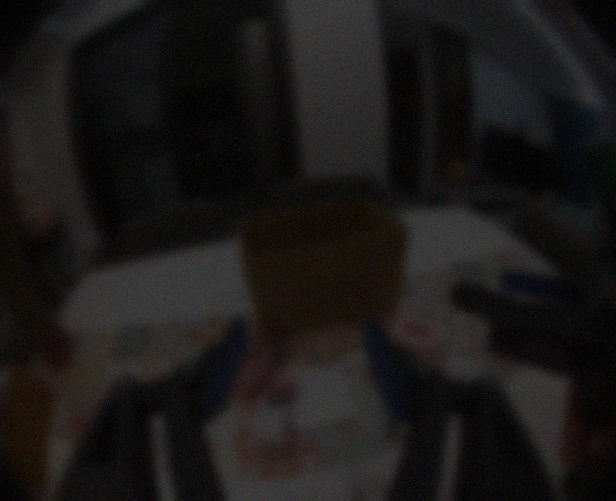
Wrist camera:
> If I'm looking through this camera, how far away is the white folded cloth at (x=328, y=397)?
26.9 cm
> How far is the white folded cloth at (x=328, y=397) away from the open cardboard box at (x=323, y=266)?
17.2 cm
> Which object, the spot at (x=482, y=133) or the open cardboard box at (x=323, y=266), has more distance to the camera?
the spot at (x=482, y=133)
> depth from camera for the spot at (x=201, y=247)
63.5 cm
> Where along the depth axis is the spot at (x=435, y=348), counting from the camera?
26.5 cm
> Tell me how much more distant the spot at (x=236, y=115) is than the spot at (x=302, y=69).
183.5 cm
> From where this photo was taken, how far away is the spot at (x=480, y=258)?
48.1 cm
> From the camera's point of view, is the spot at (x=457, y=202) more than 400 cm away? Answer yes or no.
no
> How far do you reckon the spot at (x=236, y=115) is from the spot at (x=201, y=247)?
313.4 cm
